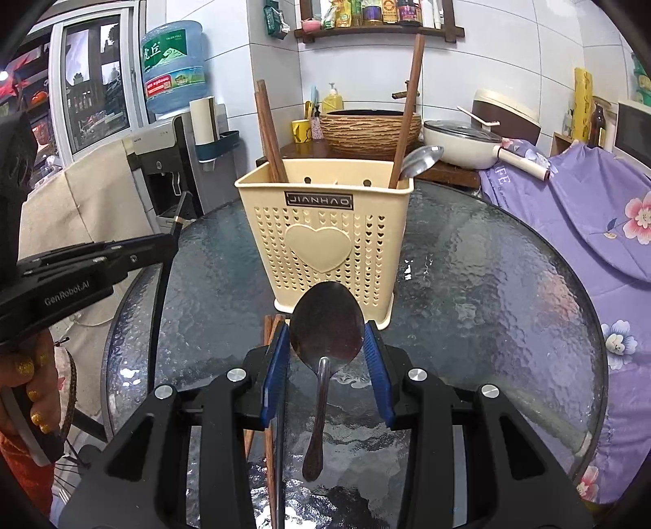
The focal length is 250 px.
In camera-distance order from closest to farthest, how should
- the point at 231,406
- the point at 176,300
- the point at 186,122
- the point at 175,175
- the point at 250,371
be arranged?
1. the point at 231,406
2. the point at 250,371
3. the point at 176,300
4. the point at 186,122
5. the point at 175,175

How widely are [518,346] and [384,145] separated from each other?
2.363 feet

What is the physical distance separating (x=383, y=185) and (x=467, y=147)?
591 millimetres

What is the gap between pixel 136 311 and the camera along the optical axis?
292mm

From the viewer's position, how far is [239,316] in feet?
0.93

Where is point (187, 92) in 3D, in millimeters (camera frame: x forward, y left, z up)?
(664, 512, 630)

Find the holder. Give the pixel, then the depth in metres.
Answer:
(326, 228), 0.193 metres

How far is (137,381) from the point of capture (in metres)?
0.20

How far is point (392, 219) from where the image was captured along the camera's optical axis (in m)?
0.17

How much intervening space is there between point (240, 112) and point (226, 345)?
3.033 feet

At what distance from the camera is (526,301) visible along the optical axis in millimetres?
257

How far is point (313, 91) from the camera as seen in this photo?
101.9 centimetres

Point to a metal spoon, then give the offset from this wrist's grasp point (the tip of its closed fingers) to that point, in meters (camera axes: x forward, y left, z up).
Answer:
[328,322], offset (-0.011, 0.000, 0.008)

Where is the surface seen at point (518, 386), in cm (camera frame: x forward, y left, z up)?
(17.4, -19.7, -12.7)

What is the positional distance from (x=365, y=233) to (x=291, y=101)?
1.11m

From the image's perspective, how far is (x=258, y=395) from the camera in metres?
0.07

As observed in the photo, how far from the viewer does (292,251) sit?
22.0 centimetres

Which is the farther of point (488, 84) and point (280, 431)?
point (488, 84)

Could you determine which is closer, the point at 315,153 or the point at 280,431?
the point at 280,431
